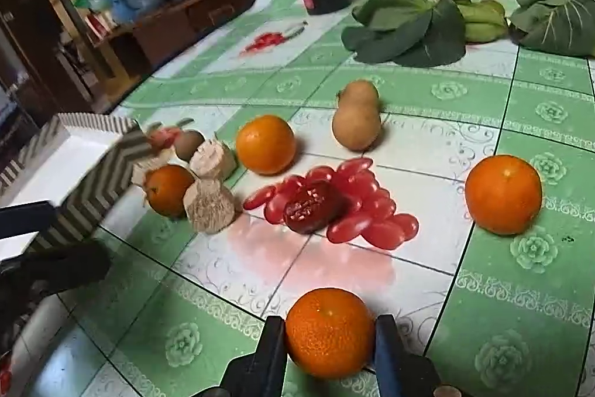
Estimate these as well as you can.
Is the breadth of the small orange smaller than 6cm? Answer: Yes
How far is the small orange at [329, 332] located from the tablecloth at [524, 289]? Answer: 7.6cm
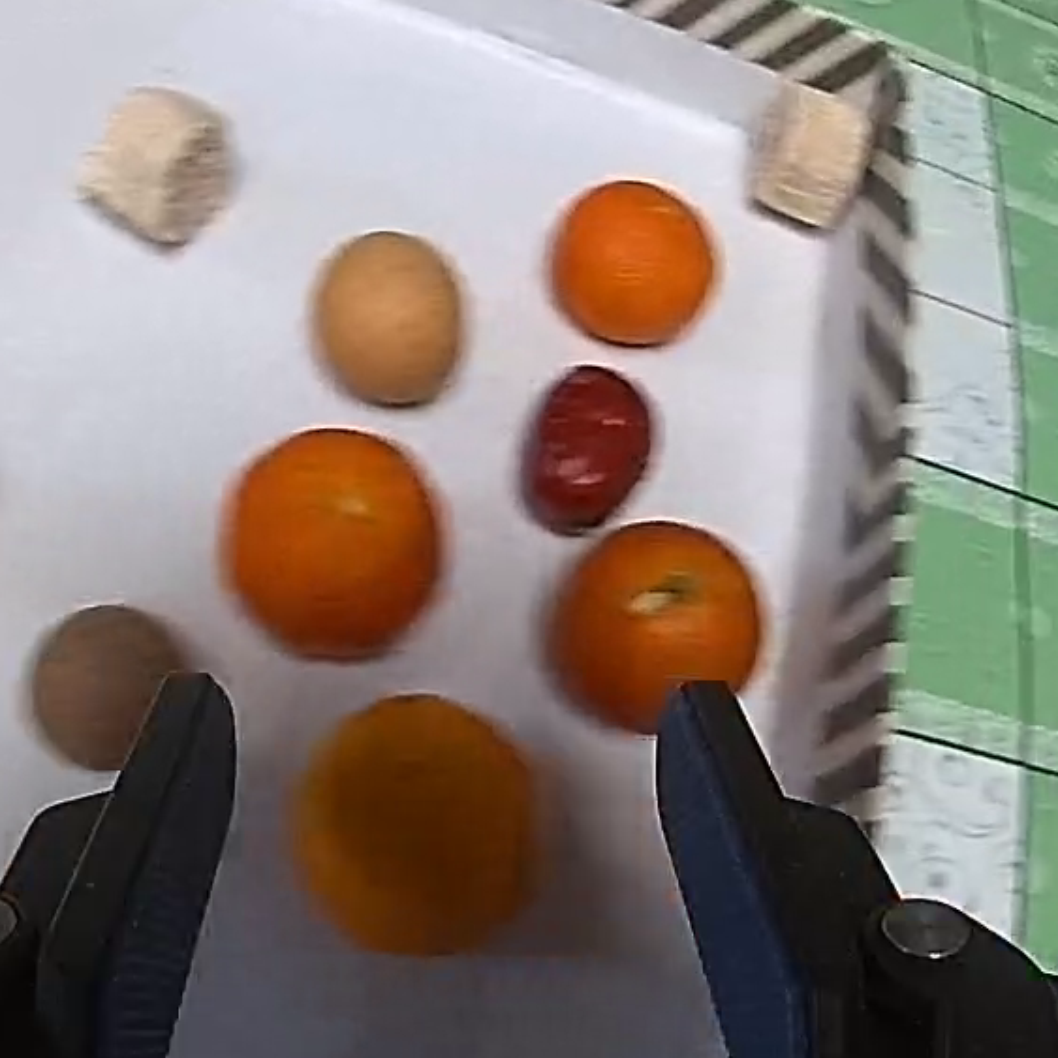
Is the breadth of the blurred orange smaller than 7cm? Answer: Yes
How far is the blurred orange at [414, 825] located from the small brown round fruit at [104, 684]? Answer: 4.4cm
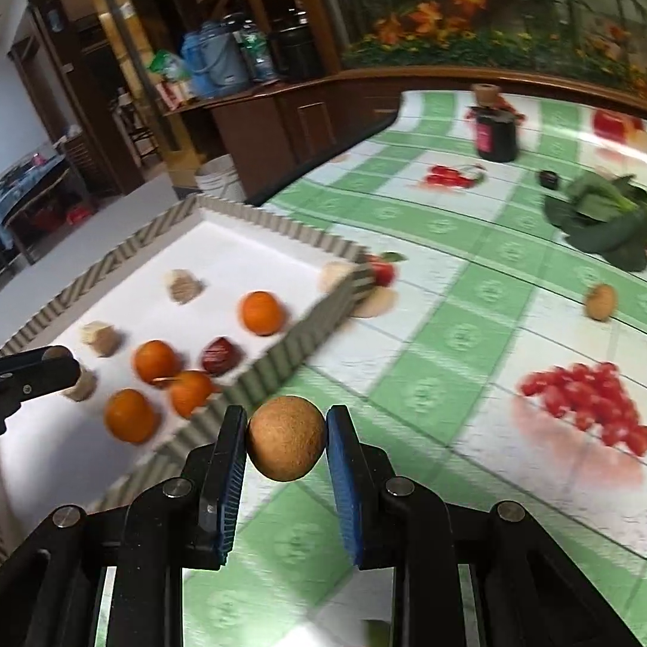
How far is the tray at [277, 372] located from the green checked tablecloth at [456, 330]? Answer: 11.6cm
